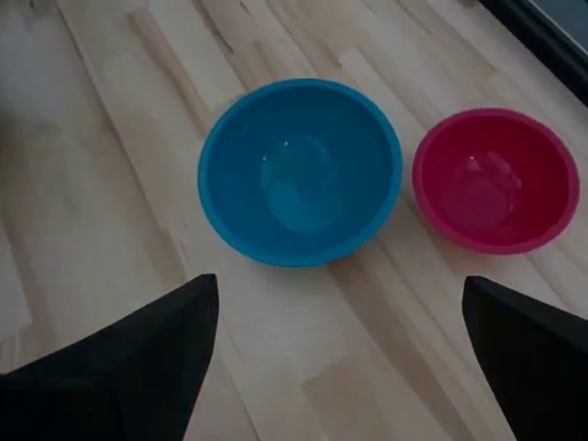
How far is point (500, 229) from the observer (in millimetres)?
305

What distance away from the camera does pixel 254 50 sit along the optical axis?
41.8 cm

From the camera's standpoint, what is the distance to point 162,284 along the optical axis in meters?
0.350

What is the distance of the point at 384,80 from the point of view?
0.385 m

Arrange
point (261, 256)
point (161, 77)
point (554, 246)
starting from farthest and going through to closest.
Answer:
point (161, 77) → point (554, 246) → point (261, 256)

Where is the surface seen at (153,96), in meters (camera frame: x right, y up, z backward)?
(-0.145, 0.129, -0.417)

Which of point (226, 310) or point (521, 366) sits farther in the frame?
point (226, 310)

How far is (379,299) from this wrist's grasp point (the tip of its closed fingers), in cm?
22.4

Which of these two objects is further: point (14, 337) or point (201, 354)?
point (14, 337)

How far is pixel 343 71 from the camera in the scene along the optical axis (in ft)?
1.295

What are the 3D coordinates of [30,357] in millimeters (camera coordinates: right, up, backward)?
(-228, -118, -346)

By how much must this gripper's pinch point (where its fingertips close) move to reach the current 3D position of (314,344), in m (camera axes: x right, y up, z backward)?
(0.003, -0.080, -0.208)

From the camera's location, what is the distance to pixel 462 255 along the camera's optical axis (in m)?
0.322

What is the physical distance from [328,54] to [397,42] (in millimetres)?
69

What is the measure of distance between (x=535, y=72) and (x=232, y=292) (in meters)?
0.342

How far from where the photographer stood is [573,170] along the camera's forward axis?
11.05 inches

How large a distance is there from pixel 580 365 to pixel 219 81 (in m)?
0.404

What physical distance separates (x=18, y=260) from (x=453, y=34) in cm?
47.2

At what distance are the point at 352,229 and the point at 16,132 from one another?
37.5 centimetres

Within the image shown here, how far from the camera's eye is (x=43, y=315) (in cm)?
35.6

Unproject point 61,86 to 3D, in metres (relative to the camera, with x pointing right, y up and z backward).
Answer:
(-0.253, 0.146, -0.439)

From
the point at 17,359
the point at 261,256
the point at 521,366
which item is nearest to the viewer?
the point at 521,366

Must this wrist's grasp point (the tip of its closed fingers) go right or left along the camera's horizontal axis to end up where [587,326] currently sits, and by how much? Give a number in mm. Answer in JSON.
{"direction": "right", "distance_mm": 43}

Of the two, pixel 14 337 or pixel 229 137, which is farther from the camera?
pixel 14 337

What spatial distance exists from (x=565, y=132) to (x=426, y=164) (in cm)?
14.5

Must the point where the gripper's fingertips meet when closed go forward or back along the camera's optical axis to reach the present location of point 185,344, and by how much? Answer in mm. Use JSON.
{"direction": "back", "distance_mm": 24}

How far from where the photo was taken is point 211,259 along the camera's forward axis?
352 mm
